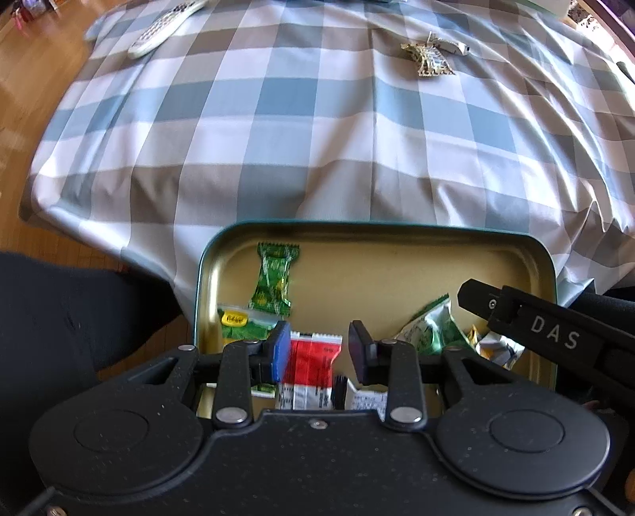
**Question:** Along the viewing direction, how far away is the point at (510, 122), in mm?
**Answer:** roughly 294 millimeters

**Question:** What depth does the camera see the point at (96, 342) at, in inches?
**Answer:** roughly 7 inches

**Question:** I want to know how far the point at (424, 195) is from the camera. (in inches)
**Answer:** roughly 10 inches

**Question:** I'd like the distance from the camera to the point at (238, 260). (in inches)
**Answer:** roughly 9 inches

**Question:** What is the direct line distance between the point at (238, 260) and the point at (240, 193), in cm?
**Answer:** roughly 7 centimeters

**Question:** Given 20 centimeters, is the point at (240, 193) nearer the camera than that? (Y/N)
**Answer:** N

